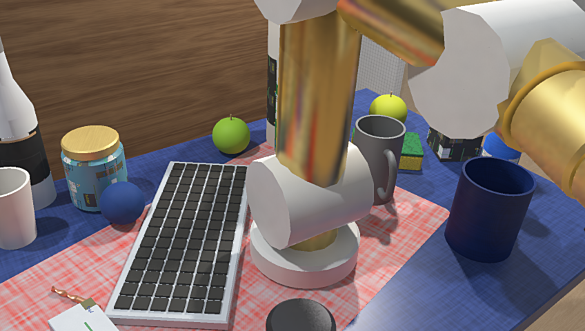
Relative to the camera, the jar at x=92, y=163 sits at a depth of 632 millimeters.
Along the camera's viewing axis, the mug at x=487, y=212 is 588 millimeters out.
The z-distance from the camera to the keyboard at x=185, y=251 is 595 millimeters.
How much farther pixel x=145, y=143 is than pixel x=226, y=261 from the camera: 460 millimeters.
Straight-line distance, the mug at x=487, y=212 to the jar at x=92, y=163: 491 millimeters.
